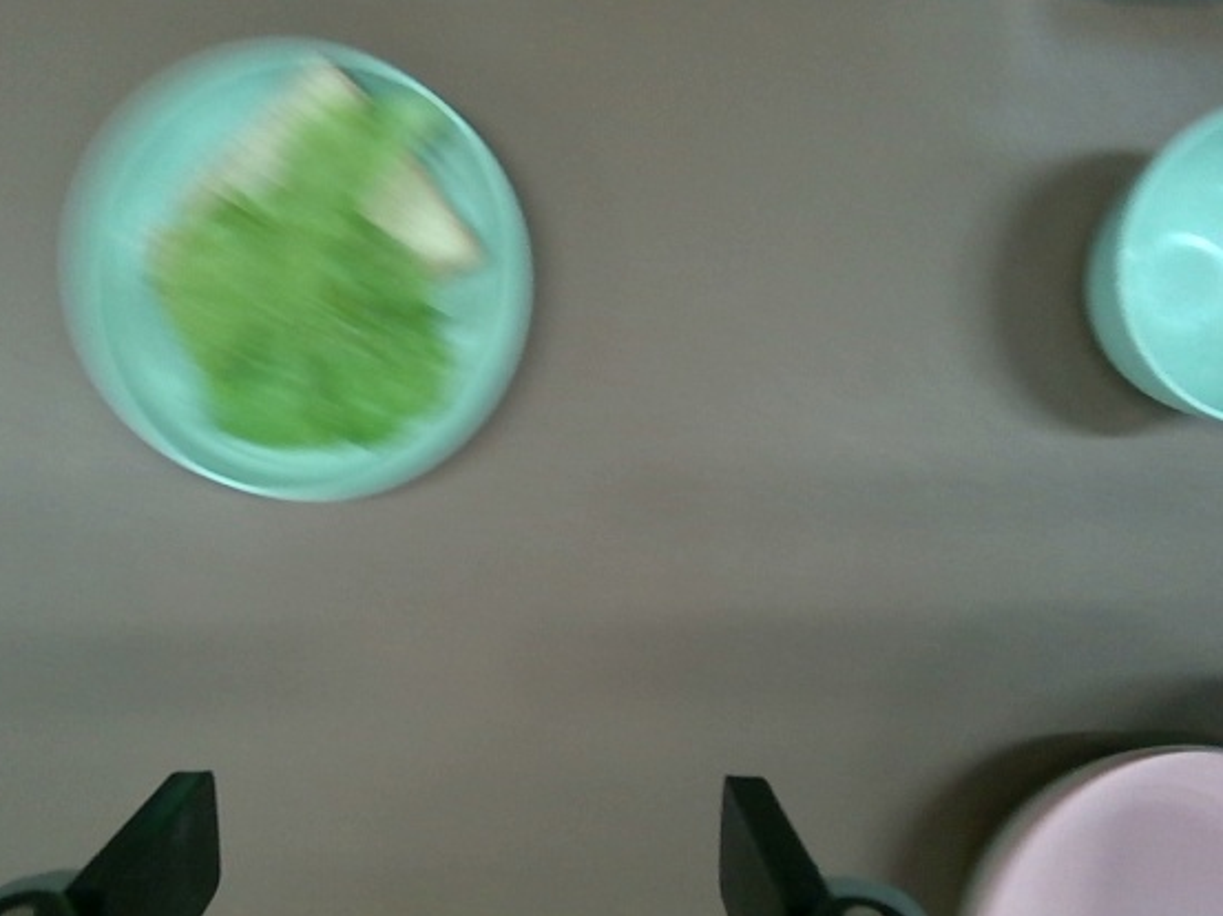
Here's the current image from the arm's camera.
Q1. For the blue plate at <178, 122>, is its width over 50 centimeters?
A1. No

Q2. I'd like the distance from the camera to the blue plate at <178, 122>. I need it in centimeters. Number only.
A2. 37.3

